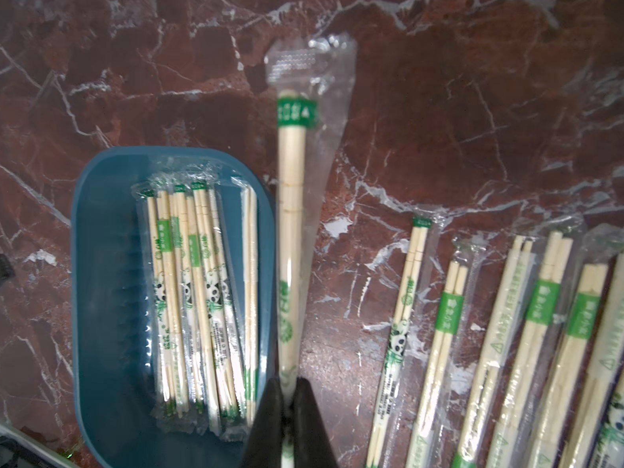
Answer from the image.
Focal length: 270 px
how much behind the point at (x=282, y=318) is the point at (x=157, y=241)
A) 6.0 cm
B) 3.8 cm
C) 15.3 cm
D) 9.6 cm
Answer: C
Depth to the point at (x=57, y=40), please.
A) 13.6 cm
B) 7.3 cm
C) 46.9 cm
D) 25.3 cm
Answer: D
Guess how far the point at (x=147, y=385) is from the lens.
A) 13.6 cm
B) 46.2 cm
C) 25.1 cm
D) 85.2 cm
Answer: C
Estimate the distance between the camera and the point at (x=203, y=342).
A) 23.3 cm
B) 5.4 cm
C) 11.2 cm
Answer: A
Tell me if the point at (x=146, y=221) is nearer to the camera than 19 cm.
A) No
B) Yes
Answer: A
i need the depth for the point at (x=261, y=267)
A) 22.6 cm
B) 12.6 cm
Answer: A
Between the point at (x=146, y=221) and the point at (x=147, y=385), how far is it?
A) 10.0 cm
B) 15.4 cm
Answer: B
